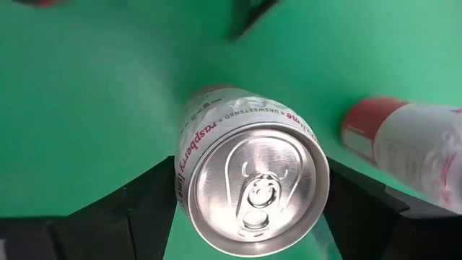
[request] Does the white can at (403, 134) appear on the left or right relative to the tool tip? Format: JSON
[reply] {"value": "right"}
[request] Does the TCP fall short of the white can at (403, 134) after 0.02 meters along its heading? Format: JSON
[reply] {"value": true}
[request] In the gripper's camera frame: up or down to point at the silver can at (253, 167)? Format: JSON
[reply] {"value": "up"}
